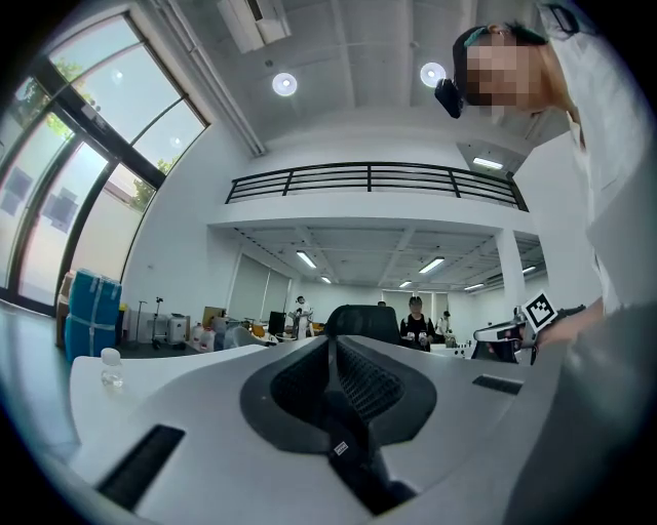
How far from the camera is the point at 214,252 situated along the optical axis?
9.504 ft

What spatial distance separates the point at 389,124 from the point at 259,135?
3.18 meters

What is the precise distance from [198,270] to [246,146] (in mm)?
3286

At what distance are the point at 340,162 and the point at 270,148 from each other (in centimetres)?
210.9

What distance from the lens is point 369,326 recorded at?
2.080 feet

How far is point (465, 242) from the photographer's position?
256.0 cm

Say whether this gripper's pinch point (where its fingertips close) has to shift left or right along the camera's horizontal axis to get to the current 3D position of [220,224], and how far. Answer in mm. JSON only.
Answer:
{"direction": "left", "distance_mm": 2111}

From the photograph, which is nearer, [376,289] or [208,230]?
[208,230]

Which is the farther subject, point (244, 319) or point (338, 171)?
point (244, 319)

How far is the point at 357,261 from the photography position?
446.3cm

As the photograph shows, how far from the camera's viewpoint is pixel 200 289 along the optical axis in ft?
8.50

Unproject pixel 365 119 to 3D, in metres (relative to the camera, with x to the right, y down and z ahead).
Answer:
(0.800, -3.073, 2.615)

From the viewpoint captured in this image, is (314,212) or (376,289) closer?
(314,212)

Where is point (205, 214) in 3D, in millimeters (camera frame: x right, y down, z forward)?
(-2495, -942, 2598)

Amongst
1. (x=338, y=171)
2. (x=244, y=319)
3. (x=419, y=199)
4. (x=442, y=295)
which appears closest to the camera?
(x=419, y=199)

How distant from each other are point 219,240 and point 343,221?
2.77 metres

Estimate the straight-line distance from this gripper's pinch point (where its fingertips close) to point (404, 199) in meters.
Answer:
2.30

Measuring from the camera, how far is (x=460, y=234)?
233.4 cm

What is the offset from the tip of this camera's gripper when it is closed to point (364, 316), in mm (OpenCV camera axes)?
(156, 199, 565)

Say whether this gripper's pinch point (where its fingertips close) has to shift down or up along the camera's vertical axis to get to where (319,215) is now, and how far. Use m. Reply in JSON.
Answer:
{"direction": "up", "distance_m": 0.693}

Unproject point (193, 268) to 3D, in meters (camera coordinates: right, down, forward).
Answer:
(-2.604, 0.136, 2.431)

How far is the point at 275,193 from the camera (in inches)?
109.81

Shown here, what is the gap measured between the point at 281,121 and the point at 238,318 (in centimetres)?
509.2

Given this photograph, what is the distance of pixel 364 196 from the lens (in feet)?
6.83

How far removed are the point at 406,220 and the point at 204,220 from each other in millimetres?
3611

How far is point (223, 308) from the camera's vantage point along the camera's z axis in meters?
3.15

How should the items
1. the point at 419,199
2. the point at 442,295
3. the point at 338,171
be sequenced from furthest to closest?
1. the point at 442,295
2. the point at 338,171
3. the point at 419,199
